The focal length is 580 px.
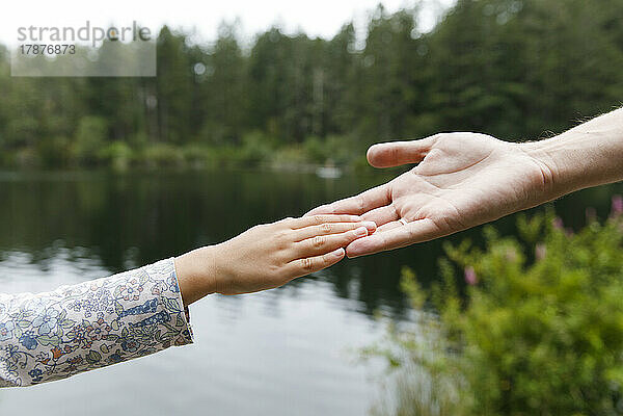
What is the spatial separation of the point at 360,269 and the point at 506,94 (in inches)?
504

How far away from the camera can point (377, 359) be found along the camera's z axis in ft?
26.8

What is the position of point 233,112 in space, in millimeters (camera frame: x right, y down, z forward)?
(-4140, -5017, 30656)

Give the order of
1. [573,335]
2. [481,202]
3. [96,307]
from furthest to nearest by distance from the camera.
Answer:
1. [573,335]
2. [481,202]
3. [96,307]

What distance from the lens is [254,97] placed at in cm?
3131

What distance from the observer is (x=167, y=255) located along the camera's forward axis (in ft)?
42.7

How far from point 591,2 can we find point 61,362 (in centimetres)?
2740

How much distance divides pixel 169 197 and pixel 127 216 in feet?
10.7

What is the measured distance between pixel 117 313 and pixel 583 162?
1.02 metres

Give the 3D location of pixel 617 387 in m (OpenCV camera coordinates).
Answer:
(1.60, 0.94, 3.03)

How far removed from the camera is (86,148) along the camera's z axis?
28828 millimetres

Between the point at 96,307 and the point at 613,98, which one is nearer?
the point at 96,307

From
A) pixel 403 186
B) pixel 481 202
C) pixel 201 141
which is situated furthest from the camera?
pixel 201 141

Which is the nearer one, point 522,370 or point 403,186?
point 403,186

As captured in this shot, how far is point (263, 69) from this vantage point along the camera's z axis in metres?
31.9

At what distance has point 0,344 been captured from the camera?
1015mm

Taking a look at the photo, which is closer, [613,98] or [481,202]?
[481,202]

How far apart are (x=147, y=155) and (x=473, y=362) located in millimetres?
28866

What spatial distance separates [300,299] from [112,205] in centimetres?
1009

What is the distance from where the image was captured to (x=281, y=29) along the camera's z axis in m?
33.4

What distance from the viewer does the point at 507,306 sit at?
11.8 ft

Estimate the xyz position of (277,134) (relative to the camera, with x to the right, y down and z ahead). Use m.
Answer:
(-1.71, -3.70, 29.34)

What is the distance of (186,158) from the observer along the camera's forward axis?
30.4m
